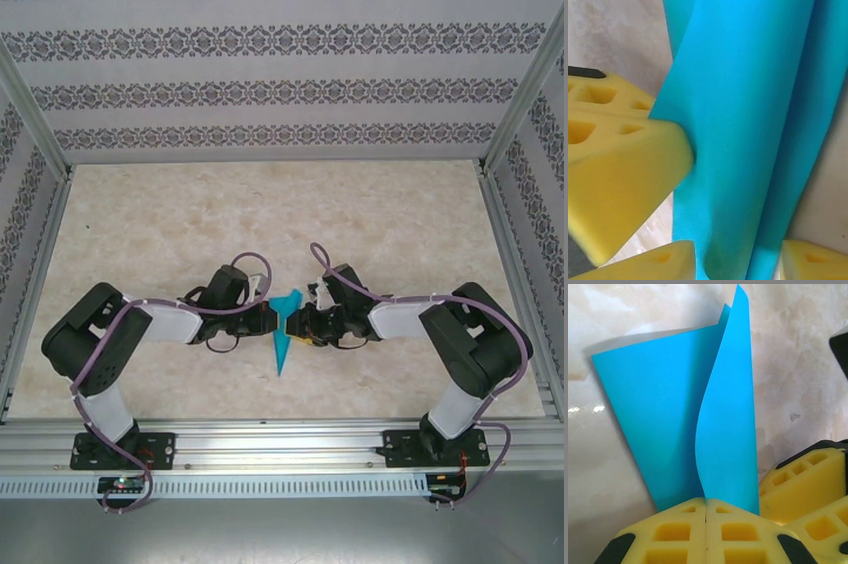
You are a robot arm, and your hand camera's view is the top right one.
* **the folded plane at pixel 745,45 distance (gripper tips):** 2 in
